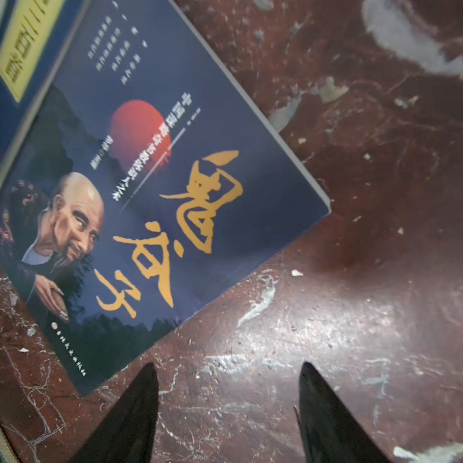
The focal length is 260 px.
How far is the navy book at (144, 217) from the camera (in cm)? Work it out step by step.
Real size ~ 14.3 cm
Opposite edges: (49, 90), (209, 302)
Size in the image = sqrt((209 - 49)**2 + (302 - 90)**2) = 266 px
Depth = focal length * real size / size in the image = 260 * 14.3 / 266 = 14.0 cm
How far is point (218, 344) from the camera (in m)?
0.159
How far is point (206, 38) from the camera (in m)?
0.123
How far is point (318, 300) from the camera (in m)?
0.130
